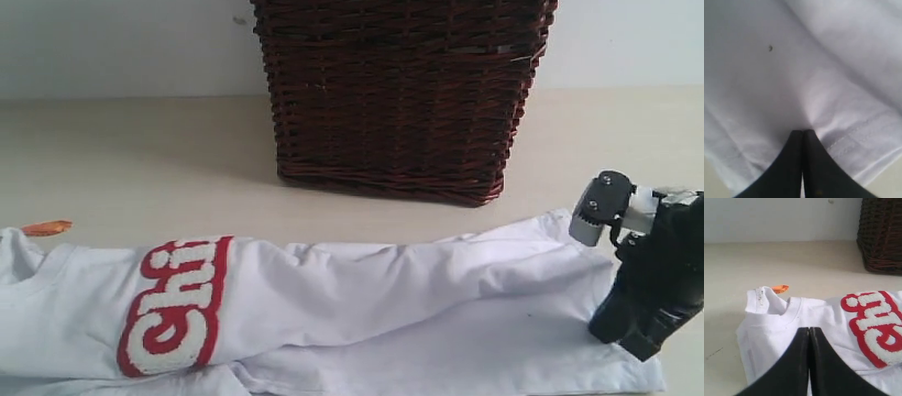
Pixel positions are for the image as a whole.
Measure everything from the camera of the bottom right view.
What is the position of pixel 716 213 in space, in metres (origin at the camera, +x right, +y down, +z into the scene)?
(-0.247, -0.240, 0.583)

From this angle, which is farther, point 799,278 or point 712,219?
point 712,219

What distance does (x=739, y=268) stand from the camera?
0.523m

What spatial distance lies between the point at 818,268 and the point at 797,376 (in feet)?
1.529

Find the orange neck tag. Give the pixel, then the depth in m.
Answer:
[780,287], 0.455 m

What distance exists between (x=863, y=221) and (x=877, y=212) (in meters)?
0.114

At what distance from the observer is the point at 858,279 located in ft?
1.583

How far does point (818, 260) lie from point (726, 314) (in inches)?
11.17

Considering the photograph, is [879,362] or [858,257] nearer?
[879,362]

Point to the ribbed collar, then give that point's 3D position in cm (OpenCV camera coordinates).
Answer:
(793, 310), at (-1.5, 2.1, 31.2)

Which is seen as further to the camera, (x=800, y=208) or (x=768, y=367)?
(x=800, y=208)

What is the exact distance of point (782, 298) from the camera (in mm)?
424

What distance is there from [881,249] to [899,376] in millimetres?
296

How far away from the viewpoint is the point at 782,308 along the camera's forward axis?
31.3 centimetres

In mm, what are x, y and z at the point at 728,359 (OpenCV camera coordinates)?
(-110, 93, 311)

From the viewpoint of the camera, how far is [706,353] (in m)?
0.320

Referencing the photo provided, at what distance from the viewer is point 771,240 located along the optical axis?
2.126ft

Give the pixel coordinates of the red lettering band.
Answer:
[883, 328]

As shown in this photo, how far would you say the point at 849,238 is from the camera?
0.657 meters

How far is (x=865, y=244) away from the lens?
1.738 feet
